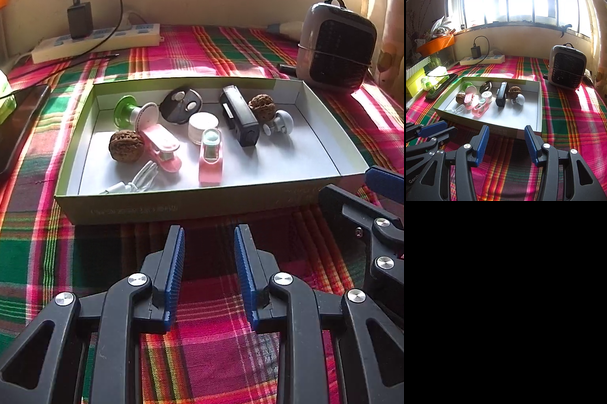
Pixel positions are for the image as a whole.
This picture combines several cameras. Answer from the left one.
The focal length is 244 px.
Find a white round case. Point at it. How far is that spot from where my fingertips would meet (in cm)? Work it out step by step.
Where the fingertips would meet: pixel (207, 233), depth ≈ 13.1 cm
White round case: pixel (203, 127), depth ≈ 21.0 cm
Ahead = object depth − fingertip depth = 21.0 − 13.1 = 7.9 cm
Right of the fingertips ≈ -0.4 cm
Down from the fingertips ≈ -7.2 cm
Straight-line distance = √(ahead² + right² + down²) = √(7.9² + (-0.4)² + (-7.2)²) = 10.7 cm
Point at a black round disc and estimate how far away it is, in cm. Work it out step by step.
Location: (180, 105)
Edge pixels: (165, 120), (195, 90)
Span in pixels = √((195 − 165)² + (120 − 90)²) = 42 px
Actual span ≈ 4.2 cm
Distance = focal length × actual span ÷ span in pixels = 244 × 4.2 ÷ 42 = 24.4 cm
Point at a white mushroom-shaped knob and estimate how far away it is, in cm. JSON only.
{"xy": [280, 125], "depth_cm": 23.0}
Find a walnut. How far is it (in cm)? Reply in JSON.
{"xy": [262, 107], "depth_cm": 23.2}
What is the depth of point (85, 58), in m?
0.349
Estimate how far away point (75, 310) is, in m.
0.060
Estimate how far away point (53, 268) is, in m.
0.135
